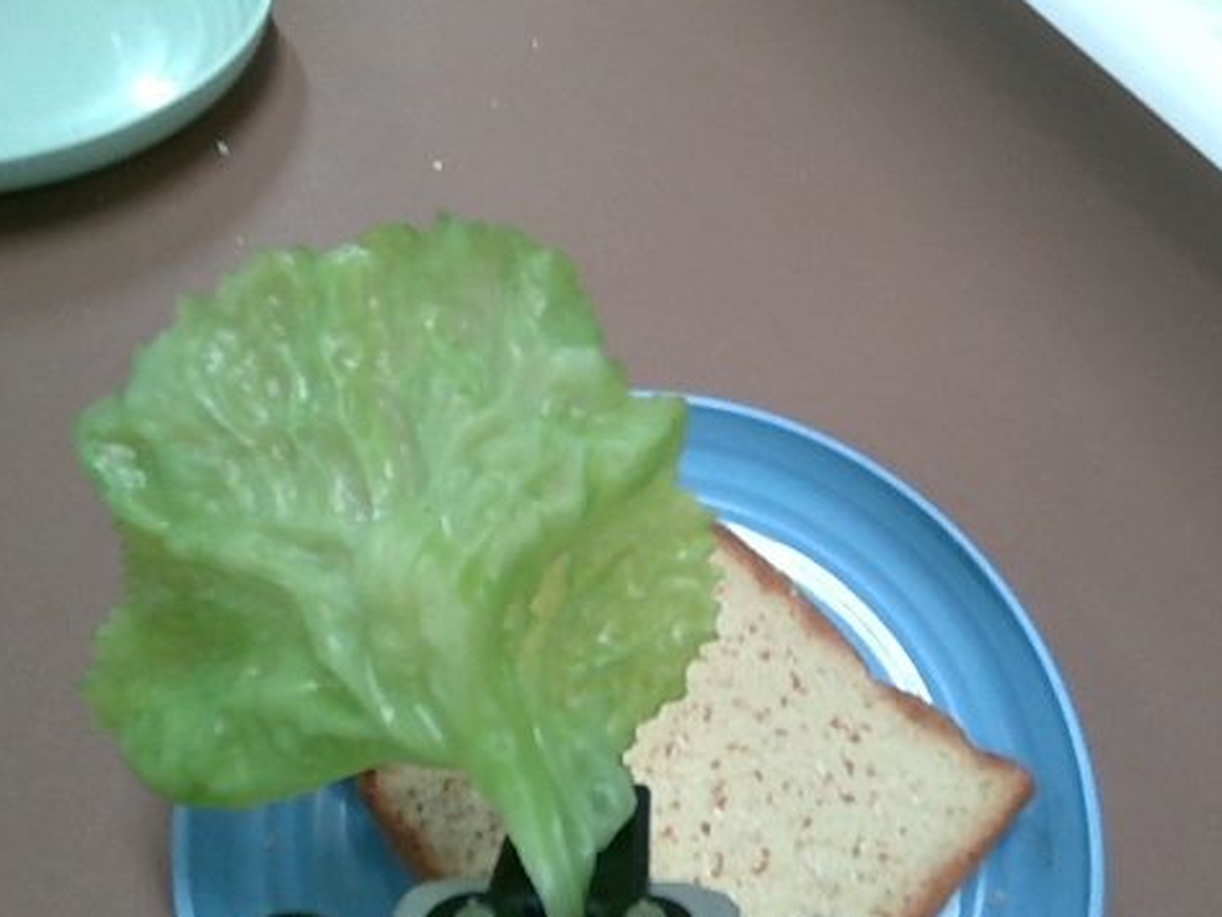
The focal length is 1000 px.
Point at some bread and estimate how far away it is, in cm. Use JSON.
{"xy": [817, 796], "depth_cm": 21.6}
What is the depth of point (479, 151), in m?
0.362
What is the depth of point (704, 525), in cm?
15.3
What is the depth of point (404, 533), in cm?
13.6
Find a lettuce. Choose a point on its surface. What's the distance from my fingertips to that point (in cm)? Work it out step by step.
Where the fingertips would meet: pixel (589, 848), depth: about 16.4 cm
Lettuce: pixel (417, 543), depth: about 13.5 cm
Forward = object depth - fingertip depth = 13.5 - 16.4 = -2.9 cm
Right of the fingertips: about -2.1 cm
Down from the fingertips: about -5.2 cm
Straight-line distance = sqrt(forward^2 + right^2 + down^2) = sqrt((-2.9)^2 + (-2.1)^2 + (-5.2)^2) = 6.3 cm
